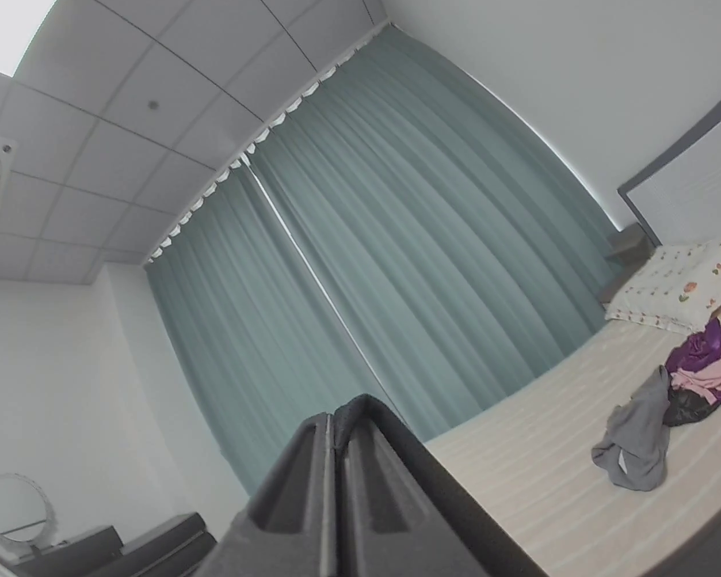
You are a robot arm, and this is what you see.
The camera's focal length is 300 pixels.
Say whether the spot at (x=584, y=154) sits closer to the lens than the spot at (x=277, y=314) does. yes
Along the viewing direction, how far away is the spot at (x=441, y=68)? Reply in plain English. I'd say 1.78 m.
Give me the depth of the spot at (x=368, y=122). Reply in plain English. It's 1.94 m away.
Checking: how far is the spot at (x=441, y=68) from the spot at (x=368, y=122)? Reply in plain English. ~0.68 m
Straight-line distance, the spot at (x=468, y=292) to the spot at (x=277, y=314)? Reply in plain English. Roughly 1.32 m.
